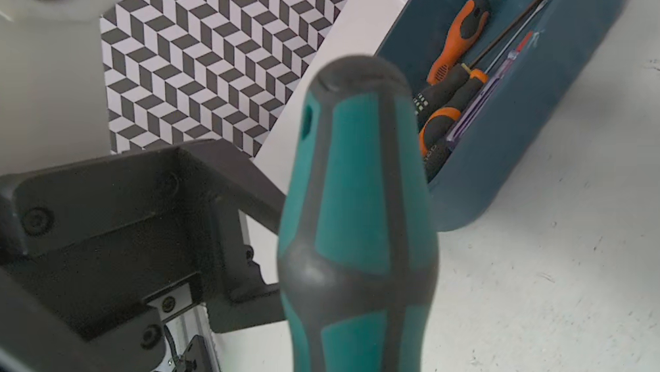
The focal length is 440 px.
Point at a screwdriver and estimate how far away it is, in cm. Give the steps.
Pixel: (355, 224)
Opposite edges: (282, 306), (429, 306)
Size in the image = 429 - 282 = 147 px
Real size ≈ 2.3 cm
Depth = focal length · real size / size in the image = 440 · 2.3 / 147 = 6.9 cm
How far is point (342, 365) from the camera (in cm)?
6.8
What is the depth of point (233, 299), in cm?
15.0
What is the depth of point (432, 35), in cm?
40.7
